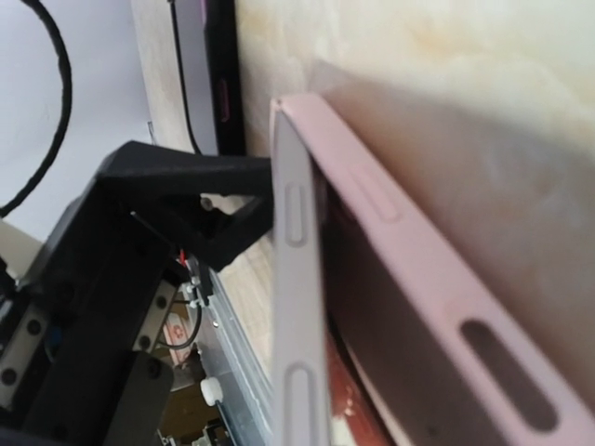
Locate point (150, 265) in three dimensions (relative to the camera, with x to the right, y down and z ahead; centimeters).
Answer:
(-6.0, 1.8, 19.5)

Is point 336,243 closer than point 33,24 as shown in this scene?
Yes

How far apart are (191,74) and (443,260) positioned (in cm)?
18.1

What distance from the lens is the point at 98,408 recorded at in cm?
16.1

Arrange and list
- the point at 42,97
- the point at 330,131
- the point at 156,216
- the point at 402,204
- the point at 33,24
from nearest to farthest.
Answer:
the point at 402,204, the point at 330,131, the point at 156,216, the point at 33,24, the point at 42,97

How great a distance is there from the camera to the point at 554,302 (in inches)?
2.70

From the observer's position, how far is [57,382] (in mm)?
152

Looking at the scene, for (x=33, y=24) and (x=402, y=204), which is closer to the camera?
(x=402, y=204)

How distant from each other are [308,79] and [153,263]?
10.7 centimetres

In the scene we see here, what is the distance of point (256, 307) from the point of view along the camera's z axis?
0.954 feet

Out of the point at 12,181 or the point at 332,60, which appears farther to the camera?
the point at 12,181

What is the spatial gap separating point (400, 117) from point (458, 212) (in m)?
0.024

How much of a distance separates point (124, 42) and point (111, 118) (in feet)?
0.369

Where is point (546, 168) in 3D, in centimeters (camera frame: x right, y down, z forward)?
(3.7, -0.8, 6.4)

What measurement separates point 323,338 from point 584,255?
0.039 m

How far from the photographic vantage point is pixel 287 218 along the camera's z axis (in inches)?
3.33

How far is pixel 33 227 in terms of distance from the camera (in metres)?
0.680

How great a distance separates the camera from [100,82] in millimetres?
607

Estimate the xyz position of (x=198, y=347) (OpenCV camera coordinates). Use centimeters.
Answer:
(-18.8, 24.6, 91.6)

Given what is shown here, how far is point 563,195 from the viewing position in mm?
62

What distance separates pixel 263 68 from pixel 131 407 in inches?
5.23

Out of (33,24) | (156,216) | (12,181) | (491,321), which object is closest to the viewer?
(491,321)

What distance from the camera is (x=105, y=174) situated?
173 millimetres
